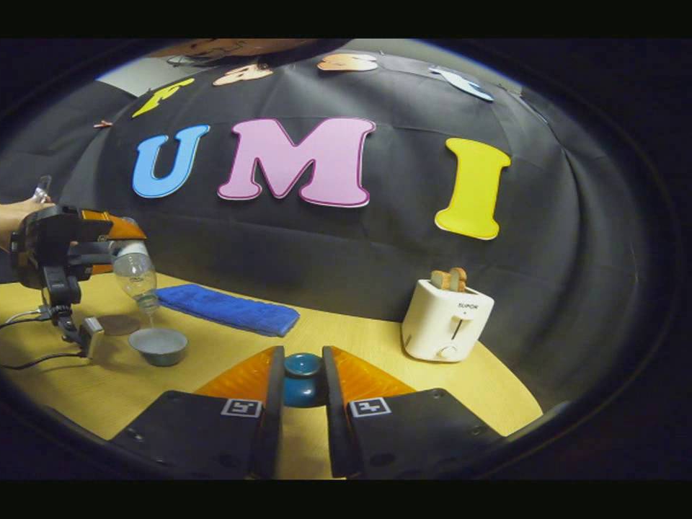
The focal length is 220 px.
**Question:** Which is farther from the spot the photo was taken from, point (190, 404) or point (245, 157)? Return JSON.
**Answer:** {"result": "point (245, 157)"}

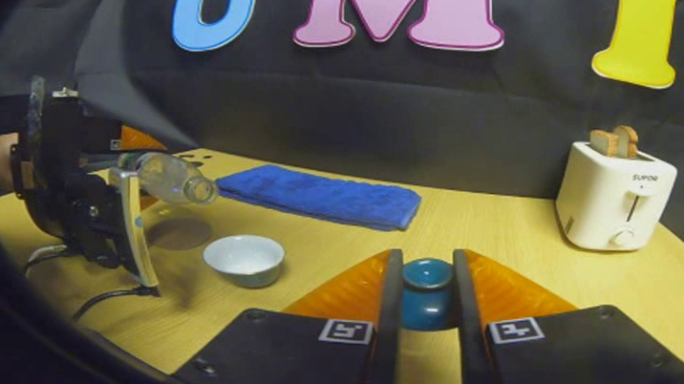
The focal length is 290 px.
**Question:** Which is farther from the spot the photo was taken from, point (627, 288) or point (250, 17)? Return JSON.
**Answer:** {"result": "point (250, 17)"}

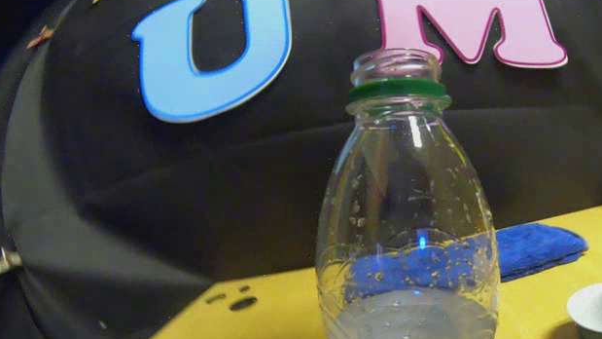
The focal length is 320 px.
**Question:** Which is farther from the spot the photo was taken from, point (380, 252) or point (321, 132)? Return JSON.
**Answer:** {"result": "point (321, 132)"}

